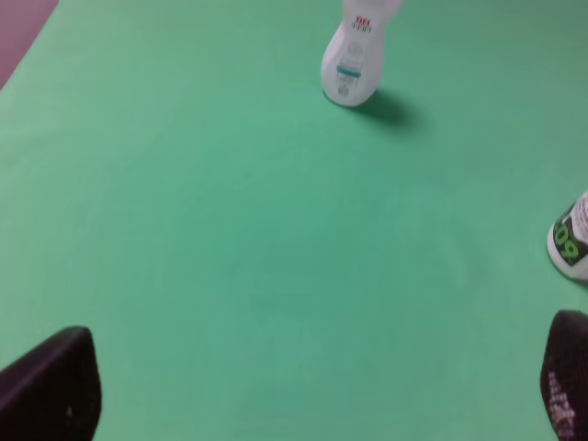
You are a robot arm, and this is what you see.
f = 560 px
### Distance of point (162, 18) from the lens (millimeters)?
The distance from the camera to point (162, 18) is 489 mm.

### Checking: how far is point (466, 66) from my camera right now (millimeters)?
Along the camera's viewing axis, point (466, 66) is 514 mm out.

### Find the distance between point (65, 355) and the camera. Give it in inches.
From the lens, point (65, 355) is about 4.2 in away.

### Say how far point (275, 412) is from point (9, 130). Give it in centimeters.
Between point (275, 412) and point (9, 130), the distance is 27.7 cm.

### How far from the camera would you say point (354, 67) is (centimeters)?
The z-distance from the camera to point (354, 67) is 43.0 cm.

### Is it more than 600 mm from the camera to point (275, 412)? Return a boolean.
false

